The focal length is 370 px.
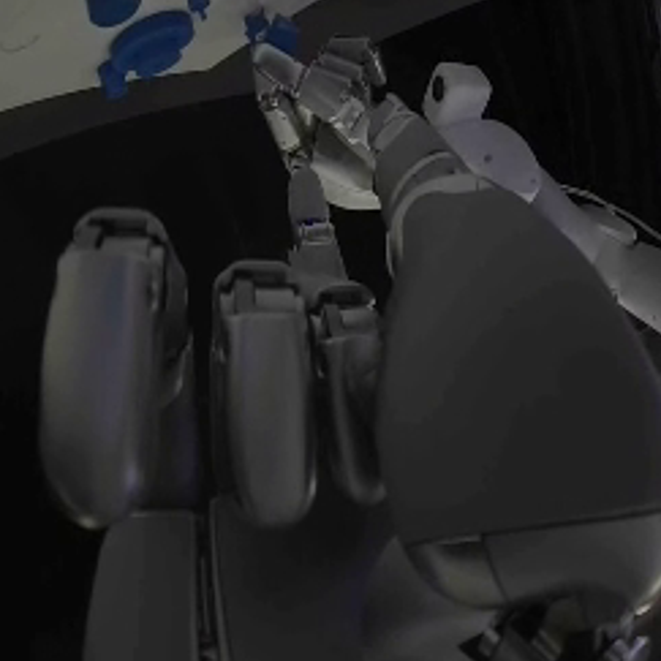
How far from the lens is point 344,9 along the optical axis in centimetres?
35.6

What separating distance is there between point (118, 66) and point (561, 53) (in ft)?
4.479

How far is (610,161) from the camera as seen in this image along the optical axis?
1.013 meters

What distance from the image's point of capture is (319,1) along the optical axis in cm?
29.9

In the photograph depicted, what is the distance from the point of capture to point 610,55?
33.88 inches

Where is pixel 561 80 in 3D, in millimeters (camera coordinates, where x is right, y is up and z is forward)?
(820, 699, 986)

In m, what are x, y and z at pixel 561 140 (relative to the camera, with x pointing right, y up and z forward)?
(0.861, 0.551, 1.093)

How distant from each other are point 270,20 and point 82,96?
0.184 m

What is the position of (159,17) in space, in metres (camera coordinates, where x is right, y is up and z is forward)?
(-0.121, 0.155, 0.190)

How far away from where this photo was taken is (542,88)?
3.395ft

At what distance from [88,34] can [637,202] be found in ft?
5.227

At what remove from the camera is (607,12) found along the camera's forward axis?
0.805 meters

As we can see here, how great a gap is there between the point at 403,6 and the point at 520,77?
36.15 inches

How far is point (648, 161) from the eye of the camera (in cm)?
94.3

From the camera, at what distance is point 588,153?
1.039 m

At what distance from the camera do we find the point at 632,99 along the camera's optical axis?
882 millimetres
